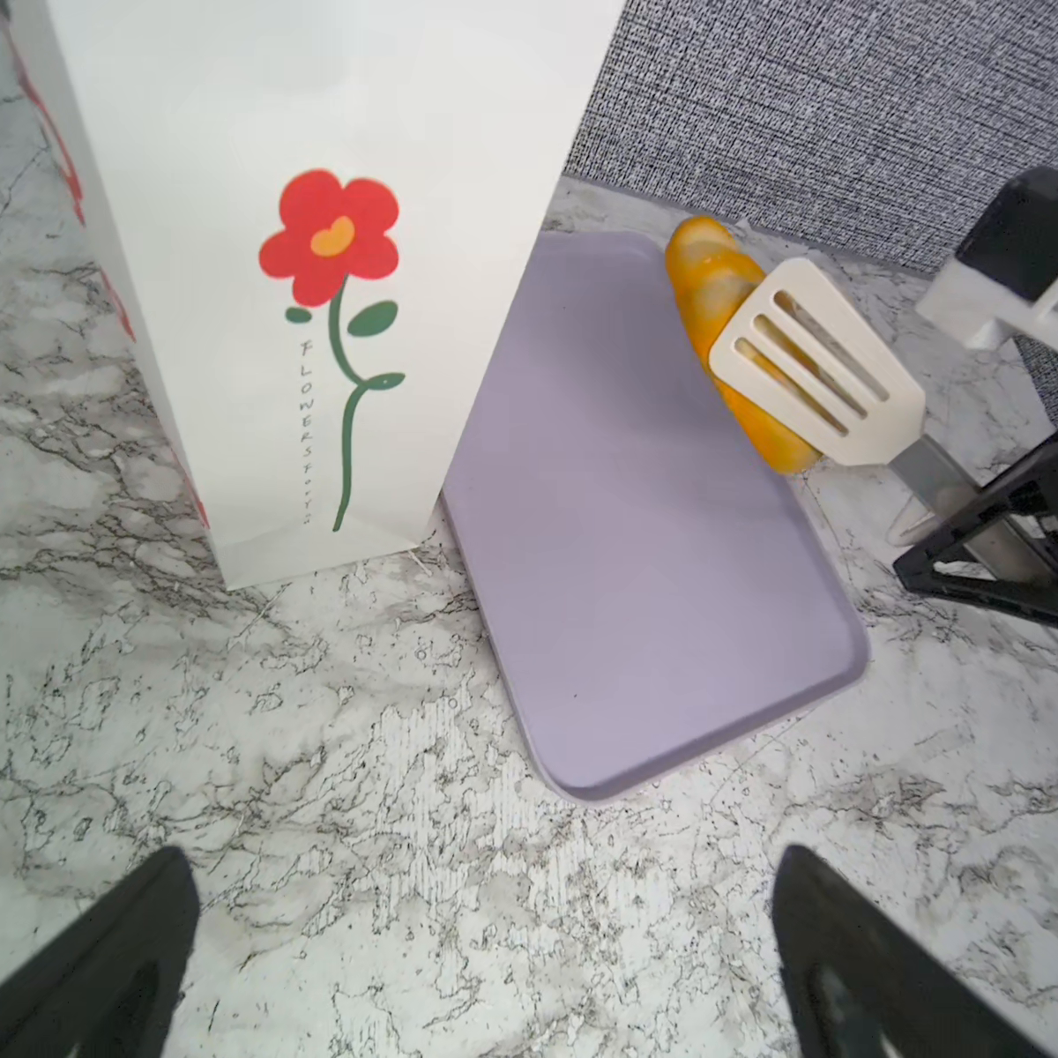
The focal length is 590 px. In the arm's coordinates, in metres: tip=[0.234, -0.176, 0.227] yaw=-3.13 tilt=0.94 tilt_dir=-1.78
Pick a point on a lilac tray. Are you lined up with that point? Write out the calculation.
Lilac tray: at (674, 622)
Going straight down, the gripper lands at: (337, 854)
Gap right in the picture: about 0.202 m
Gap up in the picture: about 0.125 m
Picture right, in the arm's axes = (cos(yaw), sin(yaw)) = (cos(-3.13), sin(-3.13)) = (-1.000, -0.012)
Picture up, in the arm's axes = (-sin(yaw), cos(yaw)) = (0.012, -1.000)
Move = gap right * picture right + gap up * picture up = 0.202 * (-1.000, -0.012) + 0.125 * (0.012, -1.000) = (-0.201, -0.127) m
Goal = tip + move = (0.234, -0.176) + (-0.201, -0.127) = (0.033, -0.303) m
Distance to move = sqrt((-0.201)^2 + (-0.127)^2) = 0.238 m
Lined up (within 0.02 m)? 0.238 >= 0.02, so no
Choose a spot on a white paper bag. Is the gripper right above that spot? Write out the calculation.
White paper bag: at (309, 160)
Going straight down, the gripper lands at: (337, 854)
Gap right in the picture: about -0.041 m
Gap up in the picture: about 0.139 m
Picture right, in the arm's axes = (cos(yaw), sin(yaw)) = (cos(-3.13), sin(-3.13)) = (-1.000, -0.012)
Picture up, in the arm's axes = (-sin(yaw), cos(yaw)) = (0.012, -1.000)
Move = gap right * picture right + gap up * picture up = -0.041 * (-1.000, -0.012) + 0.139 * (0.012, -1.000) = (0.043, -0.139) m
Goal = tip + move = (0.234, -0.176) + (0.043, -0.139) = (0.277, -0.315) m
Distance to move = sqrt(0.043^2 + (-0.139)^2) = 0.145 m
Lined up (within 0.02 m)? 0.145 >= 0.02, so no
